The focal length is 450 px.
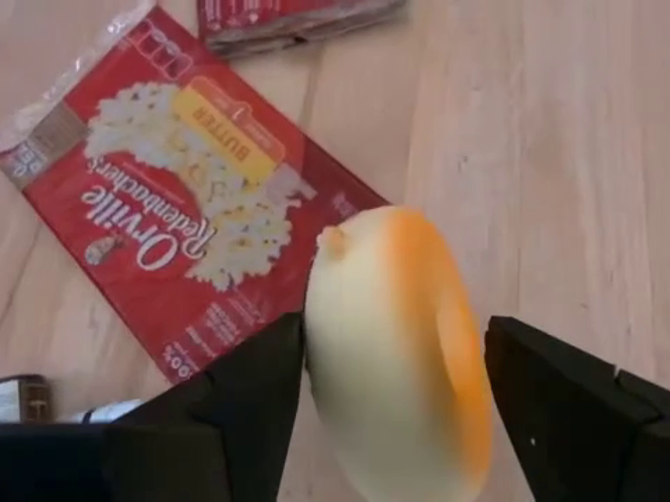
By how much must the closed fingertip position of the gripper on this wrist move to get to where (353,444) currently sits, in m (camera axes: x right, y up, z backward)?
(-0.010, -0.024, 0.009)

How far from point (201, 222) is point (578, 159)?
153 mm

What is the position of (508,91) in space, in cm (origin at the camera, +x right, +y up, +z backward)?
(7.6, 7.0, -19.3)

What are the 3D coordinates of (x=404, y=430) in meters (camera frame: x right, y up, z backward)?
(0.014, -0.038, -0.094)

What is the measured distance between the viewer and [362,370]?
0.095 m

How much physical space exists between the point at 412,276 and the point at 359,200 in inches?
3.11

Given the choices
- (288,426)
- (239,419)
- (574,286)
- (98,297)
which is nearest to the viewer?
(239,419)

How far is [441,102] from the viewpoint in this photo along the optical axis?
0.647ft

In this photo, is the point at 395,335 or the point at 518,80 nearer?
the point at 395,335

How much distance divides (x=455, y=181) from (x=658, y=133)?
3.26 inches

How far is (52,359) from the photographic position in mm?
188

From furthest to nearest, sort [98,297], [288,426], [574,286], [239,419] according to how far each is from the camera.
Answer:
[98,297] → [574,286] → [288,426] → [239,419]

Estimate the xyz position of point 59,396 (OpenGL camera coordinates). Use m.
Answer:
(-0.110, -0.058, -0.182)

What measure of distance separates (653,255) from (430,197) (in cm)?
8.5

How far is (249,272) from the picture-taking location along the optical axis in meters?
0.172

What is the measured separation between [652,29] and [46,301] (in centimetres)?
28.9

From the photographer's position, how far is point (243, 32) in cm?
21.3

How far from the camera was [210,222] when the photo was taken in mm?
181

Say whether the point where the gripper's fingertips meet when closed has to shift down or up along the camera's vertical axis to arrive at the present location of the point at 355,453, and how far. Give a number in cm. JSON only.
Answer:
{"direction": "down", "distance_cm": 2.7}

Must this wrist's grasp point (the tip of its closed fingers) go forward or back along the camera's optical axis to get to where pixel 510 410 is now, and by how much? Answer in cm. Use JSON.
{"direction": "back", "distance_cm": 1.8}

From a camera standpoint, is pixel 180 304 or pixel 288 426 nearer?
pixel 288 426

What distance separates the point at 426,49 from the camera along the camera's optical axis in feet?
0.682

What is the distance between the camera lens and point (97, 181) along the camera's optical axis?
0.639 ft

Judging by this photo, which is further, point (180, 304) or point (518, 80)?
point (518, 80)

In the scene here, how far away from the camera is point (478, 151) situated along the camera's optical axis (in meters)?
0.187

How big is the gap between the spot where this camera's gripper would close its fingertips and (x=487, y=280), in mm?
75
